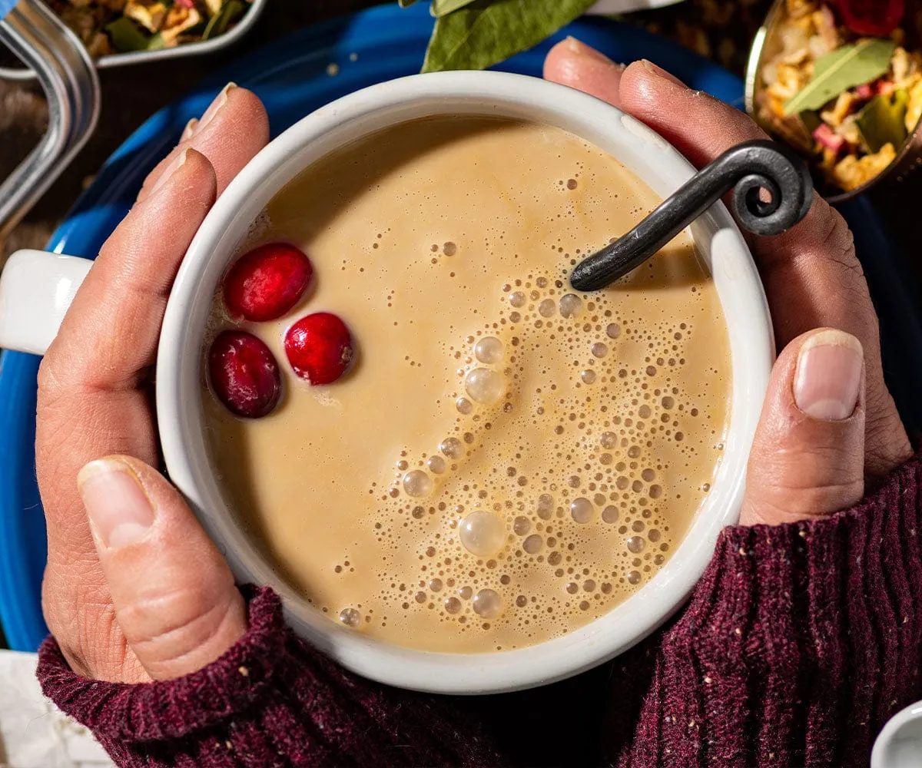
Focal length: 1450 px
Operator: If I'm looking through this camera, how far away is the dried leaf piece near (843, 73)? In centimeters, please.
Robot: The dried leaf piece near (843, 73) sits about 34.9 centimeters away.
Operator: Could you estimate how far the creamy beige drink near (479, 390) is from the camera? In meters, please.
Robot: Around 0.272 meters.
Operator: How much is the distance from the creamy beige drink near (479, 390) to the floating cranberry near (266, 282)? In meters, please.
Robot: Somewhere around 0.045 meters.
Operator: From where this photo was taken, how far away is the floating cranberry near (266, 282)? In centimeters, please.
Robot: I'd say 27.0 centimeters.
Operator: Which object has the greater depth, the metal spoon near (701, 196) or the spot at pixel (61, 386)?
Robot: The spot at pixel (61, 386) is deeper.
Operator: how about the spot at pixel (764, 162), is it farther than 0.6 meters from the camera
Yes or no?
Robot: no
